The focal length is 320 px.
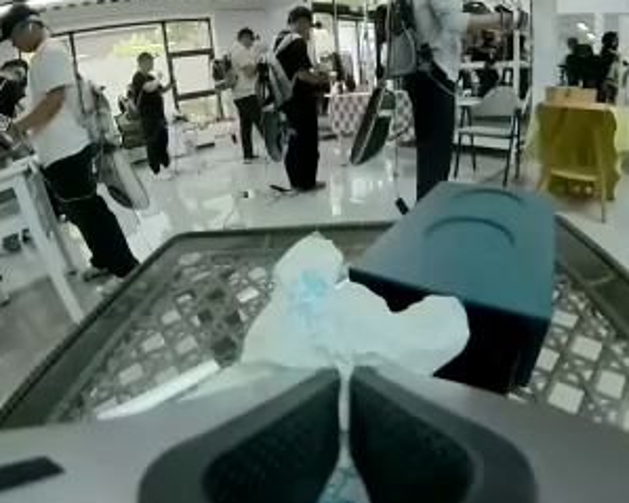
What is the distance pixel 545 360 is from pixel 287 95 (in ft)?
8.386

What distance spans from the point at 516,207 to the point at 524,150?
2.082 meters

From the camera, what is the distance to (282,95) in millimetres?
2374

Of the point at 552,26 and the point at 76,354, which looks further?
the point at 552,26

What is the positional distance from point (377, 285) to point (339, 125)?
3.310 metres

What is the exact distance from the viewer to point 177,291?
0.389 meters

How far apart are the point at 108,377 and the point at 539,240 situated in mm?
417

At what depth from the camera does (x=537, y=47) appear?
247.2 cm

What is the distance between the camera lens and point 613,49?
7.202 ft

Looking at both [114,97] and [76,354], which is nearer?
[76,354]

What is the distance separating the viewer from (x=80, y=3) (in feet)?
12.314

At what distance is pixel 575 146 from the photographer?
5.383 feet

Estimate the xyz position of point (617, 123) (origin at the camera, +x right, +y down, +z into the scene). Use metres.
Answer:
(1.627, -0.649, 1.197)

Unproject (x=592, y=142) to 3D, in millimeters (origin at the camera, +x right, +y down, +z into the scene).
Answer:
(1761, -654, 1522)

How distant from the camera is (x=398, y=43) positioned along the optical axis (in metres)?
1.203

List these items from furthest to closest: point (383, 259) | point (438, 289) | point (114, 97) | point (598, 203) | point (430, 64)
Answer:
1. point (114, 97)
2. point (598, 203)
3. point (430, 64)
4. point (383, 259)
5. point (438, 289)

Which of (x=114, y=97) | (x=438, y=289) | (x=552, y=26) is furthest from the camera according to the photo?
(x=114, y=97)

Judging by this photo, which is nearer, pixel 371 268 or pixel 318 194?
pixel 371 268

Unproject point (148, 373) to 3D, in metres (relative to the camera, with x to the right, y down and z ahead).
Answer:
(-0.156, 0.117, 0.280)

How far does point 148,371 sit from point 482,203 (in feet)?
1.264

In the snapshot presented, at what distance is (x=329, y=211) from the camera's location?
91.98 inches

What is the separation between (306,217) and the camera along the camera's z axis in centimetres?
228.5

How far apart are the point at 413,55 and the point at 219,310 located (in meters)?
1.360
